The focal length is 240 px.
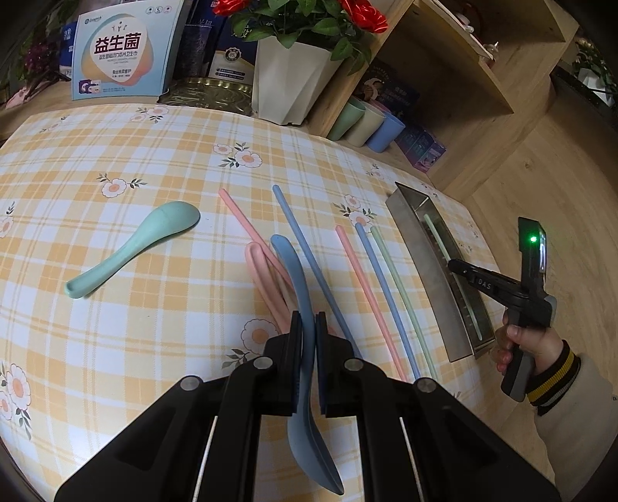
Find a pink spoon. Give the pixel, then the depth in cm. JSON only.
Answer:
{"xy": [265, 282], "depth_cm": 20.4}

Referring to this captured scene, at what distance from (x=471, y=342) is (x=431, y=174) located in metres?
0.593

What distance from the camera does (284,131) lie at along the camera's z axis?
376 millimetres

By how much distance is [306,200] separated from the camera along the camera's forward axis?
0.291m

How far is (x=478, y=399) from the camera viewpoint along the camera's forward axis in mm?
229

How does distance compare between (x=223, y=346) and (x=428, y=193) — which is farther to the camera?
(x=428, y=193)

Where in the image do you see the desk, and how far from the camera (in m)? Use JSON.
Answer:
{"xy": [116, 328], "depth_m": 0.128}

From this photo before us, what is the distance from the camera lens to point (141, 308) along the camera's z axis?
14.6cm

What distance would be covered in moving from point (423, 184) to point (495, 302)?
13.29 inches

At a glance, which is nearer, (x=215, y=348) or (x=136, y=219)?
(x=215, y=348)

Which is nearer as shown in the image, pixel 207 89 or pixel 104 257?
pixel 104 257

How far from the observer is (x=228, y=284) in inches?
7.51

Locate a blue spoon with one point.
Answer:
(294, 270)

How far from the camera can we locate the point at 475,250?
0.476m

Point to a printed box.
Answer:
[124, 50]

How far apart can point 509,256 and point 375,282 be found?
54.5 centimetres

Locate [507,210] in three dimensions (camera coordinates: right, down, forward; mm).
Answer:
(585, -135, 501)

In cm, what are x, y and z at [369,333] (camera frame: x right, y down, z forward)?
(6.1, 7.6, 22.1)

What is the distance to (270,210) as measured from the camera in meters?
0.256

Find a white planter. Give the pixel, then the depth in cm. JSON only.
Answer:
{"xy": [288, 81], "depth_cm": 33.8}

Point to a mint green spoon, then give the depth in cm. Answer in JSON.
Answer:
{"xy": [135, 243], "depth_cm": 16.1}

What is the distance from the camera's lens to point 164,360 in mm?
136

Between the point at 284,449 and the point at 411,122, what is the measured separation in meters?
0.853
